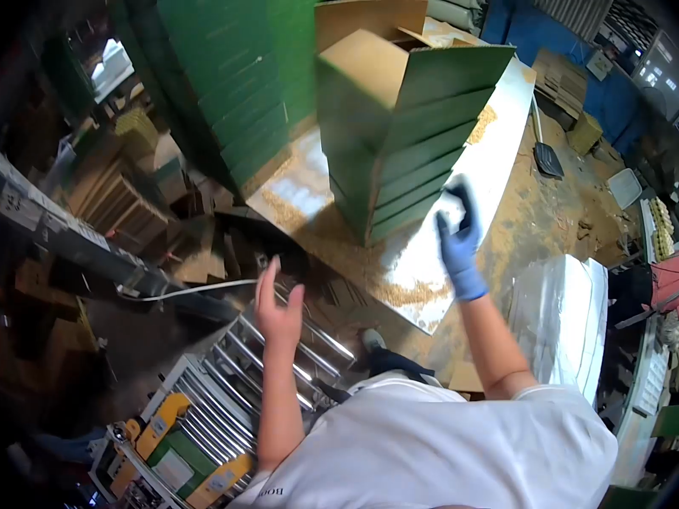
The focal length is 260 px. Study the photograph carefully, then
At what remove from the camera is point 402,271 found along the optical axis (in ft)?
2.556

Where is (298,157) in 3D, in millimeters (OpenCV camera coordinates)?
(-159, -367, 931)

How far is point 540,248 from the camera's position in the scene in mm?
1674

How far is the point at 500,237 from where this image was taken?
1.672 metres

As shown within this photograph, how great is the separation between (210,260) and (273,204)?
39.7cm

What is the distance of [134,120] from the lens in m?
1.559

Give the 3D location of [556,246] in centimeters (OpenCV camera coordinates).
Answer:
(185.8, -4.9, 166.4)

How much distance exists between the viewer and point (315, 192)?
2.885 feet

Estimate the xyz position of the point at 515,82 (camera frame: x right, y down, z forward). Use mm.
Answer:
(1370, -1340, 1341)

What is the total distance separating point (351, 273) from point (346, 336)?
760 mm

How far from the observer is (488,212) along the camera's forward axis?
0.856 metres

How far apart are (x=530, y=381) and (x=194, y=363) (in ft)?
3.079

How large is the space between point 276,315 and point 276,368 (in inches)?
3.66

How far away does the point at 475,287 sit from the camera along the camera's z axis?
0.379 m

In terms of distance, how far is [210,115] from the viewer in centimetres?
49.4

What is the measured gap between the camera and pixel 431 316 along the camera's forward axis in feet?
2.378
